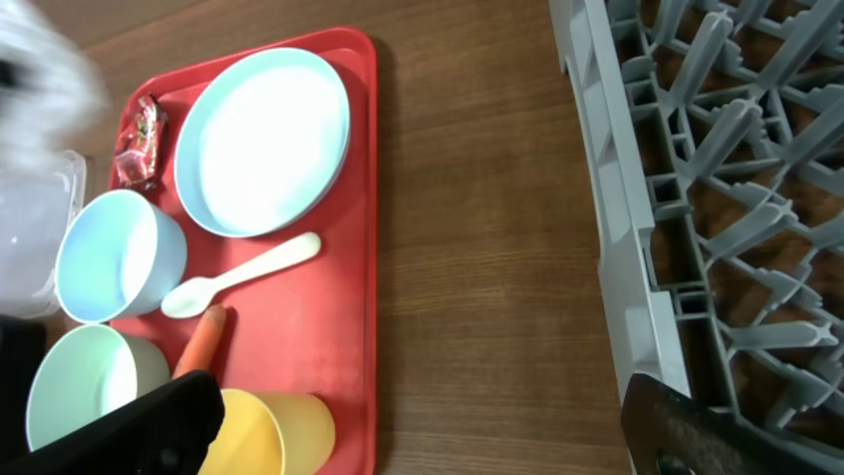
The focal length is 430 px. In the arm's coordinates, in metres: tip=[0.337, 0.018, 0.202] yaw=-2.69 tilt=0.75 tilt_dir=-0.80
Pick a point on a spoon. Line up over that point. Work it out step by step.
Spoon: pixel (189, 297)
Spot straight below the gripper: (505, 370)
Offset right in the picture ≈ -0.270 m
Offset up in the picture ≈ 0.058 m
Picture right, in the arm's axes = (cos(yaw), sin(yaw)) = (cos(-2.69), sin(-2.69)) = (-0.900, -0.436)
Picture up, in the arm's axes = (-sin(yaw), cos(yaw)) = (0.436, -0.900)
Move = offset right * picture right + offset up * picture up = -0.270 * (-0.900, -0.436) + 0.058 * (0.436, -0.900) = (0.268, 0.066) m
Goal = tip + move = (0.337, 0.018) + (0.268, 0.066) = (0.605, 0.084) m
Distance to move = sqrt(0.268^2 + 0.066^2) = 0.276 m
Lined up to begin with (within 0.02 m)? 0.276 >= 0.02, so no
